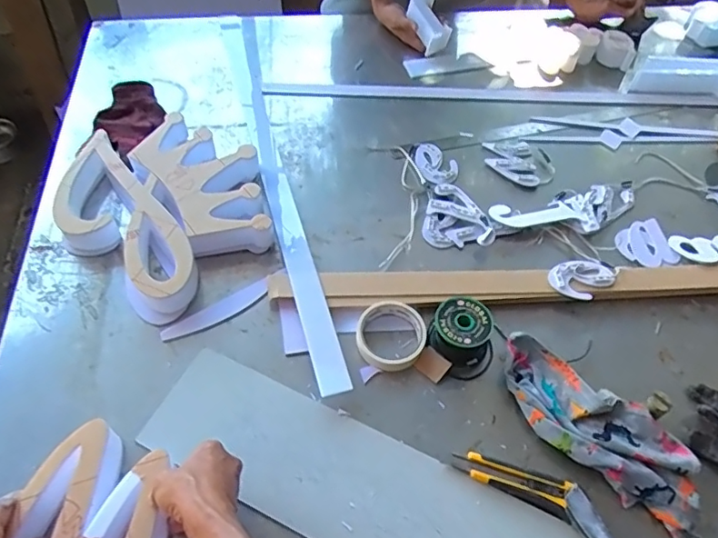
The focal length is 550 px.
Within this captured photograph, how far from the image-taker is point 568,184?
35.76 inches

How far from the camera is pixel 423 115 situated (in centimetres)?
98.1

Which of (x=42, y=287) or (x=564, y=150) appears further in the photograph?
(x=564, y=150)

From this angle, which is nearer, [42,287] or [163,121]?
[42,287]

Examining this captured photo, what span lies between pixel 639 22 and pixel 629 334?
0.76 m

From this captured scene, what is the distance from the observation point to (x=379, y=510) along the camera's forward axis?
60.2 centimetres

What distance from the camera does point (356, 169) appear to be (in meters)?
0.93

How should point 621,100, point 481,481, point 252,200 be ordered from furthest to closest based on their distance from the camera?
point 621,100 > point 252,200 > point 481,481

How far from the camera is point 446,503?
60.6 centimetres

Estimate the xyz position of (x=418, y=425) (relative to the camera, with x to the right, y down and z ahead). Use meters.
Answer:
(0.072, 0.189, 0.664)

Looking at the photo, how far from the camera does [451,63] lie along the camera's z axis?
109.6cm

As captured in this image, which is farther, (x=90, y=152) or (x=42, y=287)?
(x=90, y=152)

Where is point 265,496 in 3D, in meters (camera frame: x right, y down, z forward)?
(-0.102, 0.250, 0.605)

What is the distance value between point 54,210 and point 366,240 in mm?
456

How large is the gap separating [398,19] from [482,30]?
18.1 cm

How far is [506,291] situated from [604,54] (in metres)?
0.65

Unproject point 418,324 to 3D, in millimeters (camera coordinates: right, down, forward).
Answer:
(79, 74, 731)

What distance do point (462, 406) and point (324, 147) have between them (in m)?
0.51

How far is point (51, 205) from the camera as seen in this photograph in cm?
80.6

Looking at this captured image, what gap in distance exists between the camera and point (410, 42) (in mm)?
1113

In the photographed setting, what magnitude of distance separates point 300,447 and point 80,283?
0.38m

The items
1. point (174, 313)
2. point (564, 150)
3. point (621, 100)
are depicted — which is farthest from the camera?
point (621, 100)

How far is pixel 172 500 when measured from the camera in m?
0.48
